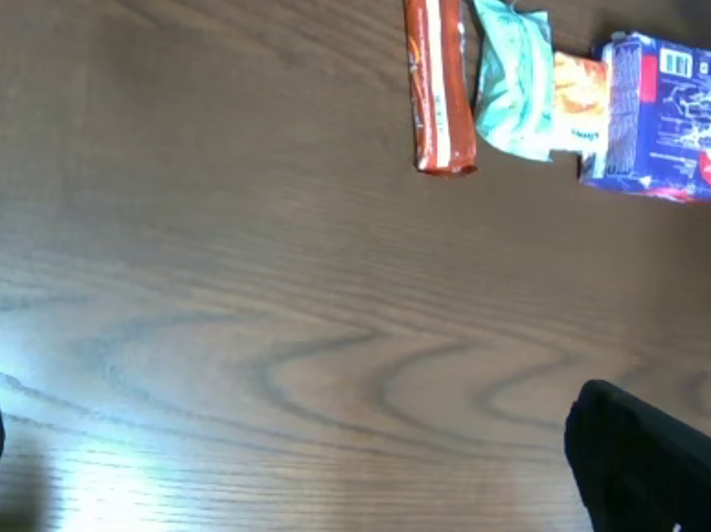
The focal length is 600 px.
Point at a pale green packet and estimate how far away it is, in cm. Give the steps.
Position in the image: (515, 101)
Edge pixels: (511, 6), (517, 155)
Size in the image = sqrt((517 - 511)**2 + (155 - 6)**2) = 149 px
Actual size ~ 11.5 cm
Depth = focal length * actual size / size in the image = 600 * 11.5 / 149 = 46.3 cm
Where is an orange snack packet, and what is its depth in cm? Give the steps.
Position in the image: (445, 129)
Edge pixels: (409, 61), (464, 57)
Size in the image = sqrt((464 - 409)**2 + (61 - 57)**2) = 55 px
Actual size ~ 4.2 cm
Depth = focal length * actual size / size in the image = 600 * 4.2 / 55 = 45.8 cm
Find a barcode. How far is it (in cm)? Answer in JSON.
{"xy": [673, 61], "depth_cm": 46.9}
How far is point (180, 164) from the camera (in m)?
0.402
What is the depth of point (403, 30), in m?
0.454
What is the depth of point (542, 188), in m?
0.497
